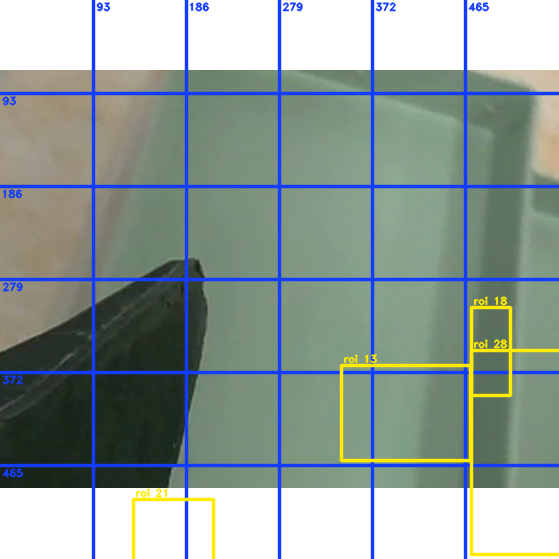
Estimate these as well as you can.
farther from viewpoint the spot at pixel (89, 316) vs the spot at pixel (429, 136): the spot at pixel (429, 136)
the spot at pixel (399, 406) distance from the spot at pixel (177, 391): 8.7 inches
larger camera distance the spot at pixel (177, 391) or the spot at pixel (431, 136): the spot at pixel (431, 136)
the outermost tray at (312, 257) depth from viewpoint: 14.5 inches
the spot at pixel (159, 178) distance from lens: 14.4 inches
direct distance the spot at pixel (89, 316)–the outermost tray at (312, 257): 9.9 inches
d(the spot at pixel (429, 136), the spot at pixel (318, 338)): 4.8 inches
